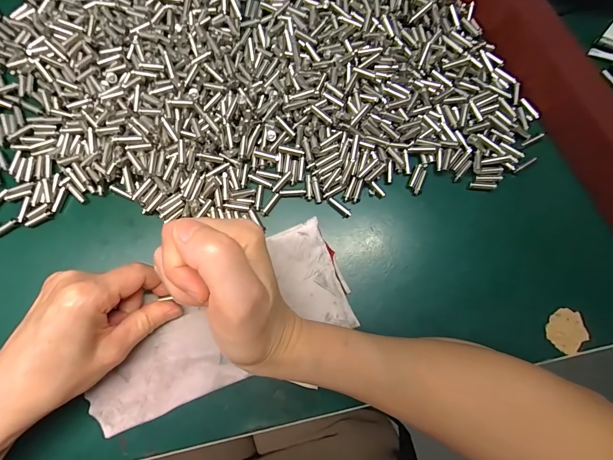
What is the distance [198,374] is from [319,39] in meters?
0.28

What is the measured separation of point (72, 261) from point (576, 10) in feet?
1.61

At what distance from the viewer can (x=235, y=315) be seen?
0.14 m

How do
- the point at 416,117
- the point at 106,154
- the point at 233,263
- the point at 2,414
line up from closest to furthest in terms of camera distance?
1. the point at 233,263
2. the point at 2,414
3. the point at 106,154
4. the point at 416,117

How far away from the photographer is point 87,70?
0.25m

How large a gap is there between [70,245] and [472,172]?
32.9cm

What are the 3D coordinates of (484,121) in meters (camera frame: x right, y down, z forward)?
(0.143, -0.088, 0.268)

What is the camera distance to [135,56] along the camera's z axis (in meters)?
0.26

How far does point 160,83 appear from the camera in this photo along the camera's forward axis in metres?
0.25

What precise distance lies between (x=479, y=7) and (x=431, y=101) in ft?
0.32

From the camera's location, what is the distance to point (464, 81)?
271mm

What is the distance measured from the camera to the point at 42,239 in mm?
240

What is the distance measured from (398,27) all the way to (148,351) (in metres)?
0.33

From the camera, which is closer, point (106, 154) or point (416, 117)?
point (106, 154)

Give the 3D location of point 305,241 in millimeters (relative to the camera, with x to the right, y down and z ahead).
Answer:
(-2, 8, 243)

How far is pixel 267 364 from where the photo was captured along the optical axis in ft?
0.53

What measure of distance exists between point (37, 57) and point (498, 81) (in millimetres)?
394

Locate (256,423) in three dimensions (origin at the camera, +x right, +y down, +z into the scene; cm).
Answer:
(-3.6, 13.6, 22.2)

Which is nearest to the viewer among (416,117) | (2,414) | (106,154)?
(2,414)

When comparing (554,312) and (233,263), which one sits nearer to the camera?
(233,263)

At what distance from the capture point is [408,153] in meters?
0.27

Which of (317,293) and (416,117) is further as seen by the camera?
(416,117)

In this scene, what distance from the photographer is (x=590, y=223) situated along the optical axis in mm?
263
